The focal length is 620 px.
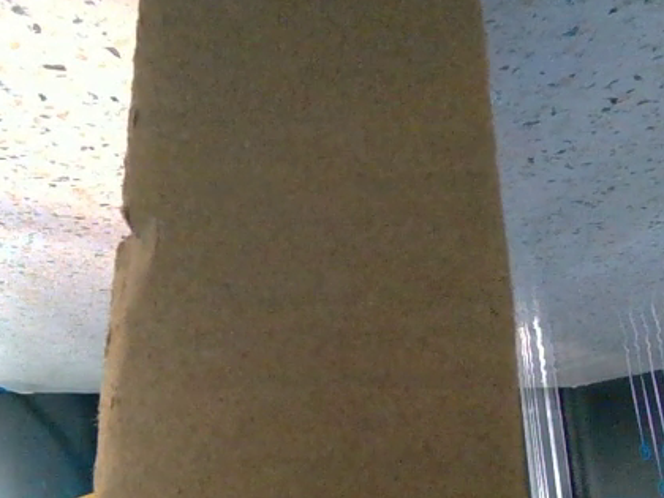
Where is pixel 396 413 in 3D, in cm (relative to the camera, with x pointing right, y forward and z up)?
(0.6, 5.5, -1.5)

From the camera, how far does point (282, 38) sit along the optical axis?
0.211 ft

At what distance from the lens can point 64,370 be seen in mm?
530

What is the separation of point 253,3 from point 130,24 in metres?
0.061

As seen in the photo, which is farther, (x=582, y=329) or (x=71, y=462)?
(x=71, y=462)

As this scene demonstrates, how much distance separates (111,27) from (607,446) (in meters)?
0.796

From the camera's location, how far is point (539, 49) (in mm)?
131

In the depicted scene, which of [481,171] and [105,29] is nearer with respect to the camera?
[481,171]

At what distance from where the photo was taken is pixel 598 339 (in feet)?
1.548

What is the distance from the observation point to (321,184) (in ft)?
0.198

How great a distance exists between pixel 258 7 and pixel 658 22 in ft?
0.310

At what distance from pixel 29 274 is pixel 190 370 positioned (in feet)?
0.770

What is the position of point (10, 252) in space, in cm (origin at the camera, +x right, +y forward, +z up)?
(-12.5, 23.2, -0.1)

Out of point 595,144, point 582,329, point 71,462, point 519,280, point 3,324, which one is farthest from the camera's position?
point 71,462

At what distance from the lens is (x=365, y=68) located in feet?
0.208

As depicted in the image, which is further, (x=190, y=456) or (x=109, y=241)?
(x=109, y=241)

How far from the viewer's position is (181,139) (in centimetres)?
6.1

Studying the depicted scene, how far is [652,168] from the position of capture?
18.8 centimetres

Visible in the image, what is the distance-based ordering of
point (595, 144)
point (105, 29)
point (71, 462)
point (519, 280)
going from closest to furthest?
point (105, 29) < point (595, 144) < point (519, 280) < point (71, 462)

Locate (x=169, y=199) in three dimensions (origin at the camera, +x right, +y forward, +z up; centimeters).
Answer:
(-1.6, 6.0, 0.5)

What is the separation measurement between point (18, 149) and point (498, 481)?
14.9cm

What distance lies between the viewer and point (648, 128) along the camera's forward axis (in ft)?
0.541

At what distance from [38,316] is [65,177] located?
0.632 feet
